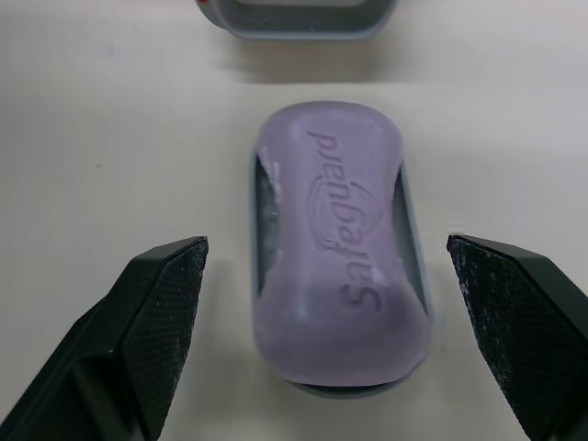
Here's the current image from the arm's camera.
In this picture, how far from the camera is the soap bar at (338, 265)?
9 cm
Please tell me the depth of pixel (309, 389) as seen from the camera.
10 cm
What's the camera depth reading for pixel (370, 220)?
10 cm
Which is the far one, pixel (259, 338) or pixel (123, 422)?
pixel (259, 338)
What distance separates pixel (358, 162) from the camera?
11 cm
